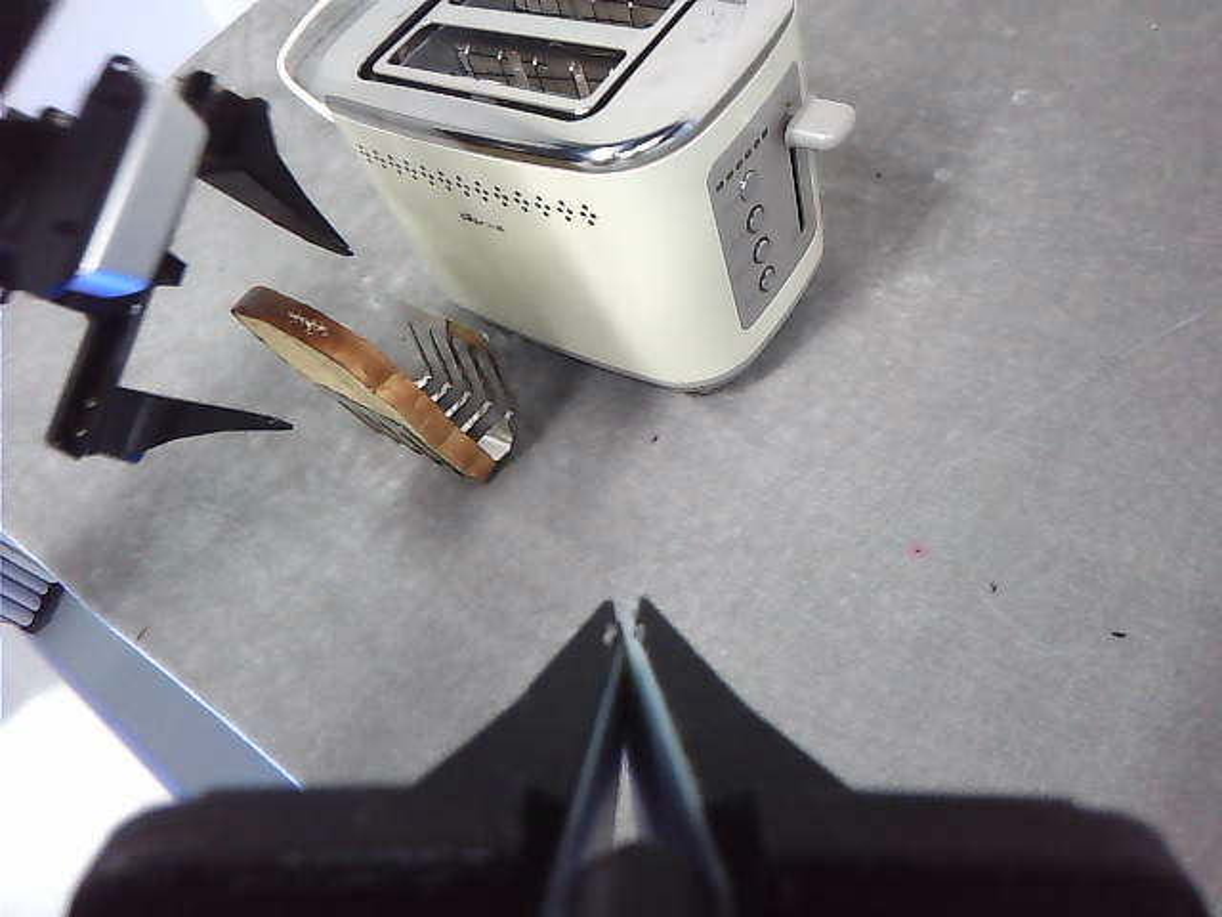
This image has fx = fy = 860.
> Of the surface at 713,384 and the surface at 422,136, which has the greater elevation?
the surface at 422,136
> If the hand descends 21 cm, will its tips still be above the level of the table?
yes
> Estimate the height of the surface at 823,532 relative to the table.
0.0 cm
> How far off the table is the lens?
39.7 cm
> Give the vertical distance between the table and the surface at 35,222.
26.5 cm
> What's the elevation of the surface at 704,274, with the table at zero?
9.8 cm
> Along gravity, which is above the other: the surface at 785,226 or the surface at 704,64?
the surface at 704,64
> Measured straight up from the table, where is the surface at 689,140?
16.9 cm
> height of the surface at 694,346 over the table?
5.2 cm
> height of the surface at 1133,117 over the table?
0.0 cm
